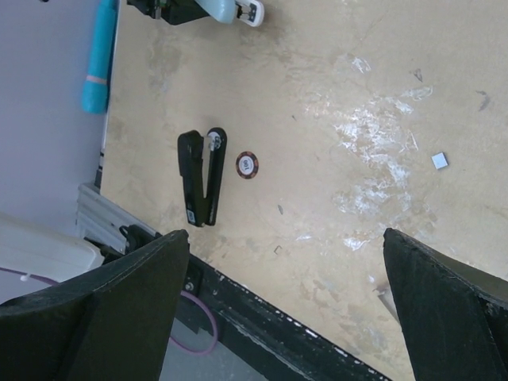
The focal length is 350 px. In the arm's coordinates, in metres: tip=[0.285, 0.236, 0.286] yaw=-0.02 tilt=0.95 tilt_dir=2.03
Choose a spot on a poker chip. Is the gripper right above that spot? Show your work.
Poker chip: pixel (246, 162)
Where the gripper would land: (419, 217)
Error right in the image ≈ -0.237 m
Error up in the image ≈ 0.072 m
Image right, in the arm's axes = (cos(yaw), sin(yaw)) = (cos(-0.02), sin(-0.02)) = (1.000, -0.020)
Image up, in the arm's axes = (-sin(yaw), cos(yaw)) = (0.020, 1.000)
Move = error right · image right + error up · image up = -0.237 · (1.000, -0.020) + 0.072 · (0.020, 1.000) = (-0.236, 0.077) m
New position = tip + move = (0.285, 0.236) + (-0.236, 0.077) = (0.049, 0.313) m
Distance to move = √((-0.236)² + 0.077²) = 0.248 m
Lined up (within 0.02 m)? 0.248 ≥ 0.02, so no
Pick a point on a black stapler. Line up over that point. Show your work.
Black stapler: pixel (202, 204)
Where the gripper would land: (419, 217)
Error right in the image ≈ -0.305 m
Error up in the image ≈ 0.011 m
Image right, in the arm's axes = (cos(yaw), sin(yaw)) = (cos(-0.02), sin(-0.02)) = (1.000, -0.020)
Image up, in the arm's axes = (-sin(yaw), cos(yaw)) = (0.020, 1.000)
Move = error right · image right + error up · image up = -0.305 · (1.000, -0.020) + 0.011 · (0.020, 1.000) = (-0.305, 0.017) m
New position = tip + move = (0.285, 0.236) + (-0.305, 0.017) = (-0.020, 0.253) m
Distance to move = √((-0.305)² + 0.017²) = 0.305 m
Already lined up (within 0.02 m)? 0.305 ≥ 0.02, so no
